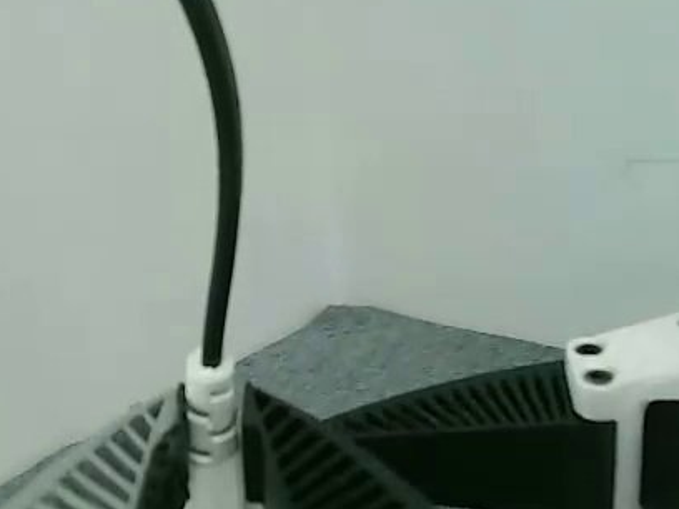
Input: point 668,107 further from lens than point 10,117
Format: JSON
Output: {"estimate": true}
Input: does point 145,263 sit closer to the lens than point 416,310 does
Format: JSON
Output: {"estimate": true}
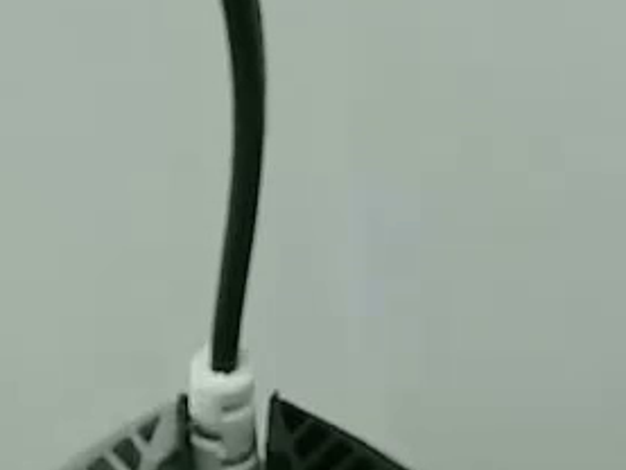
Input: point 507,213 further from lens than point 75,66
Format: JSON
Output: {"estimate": true}
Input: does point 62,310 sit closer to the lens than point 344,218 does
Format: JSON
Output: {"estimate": true}
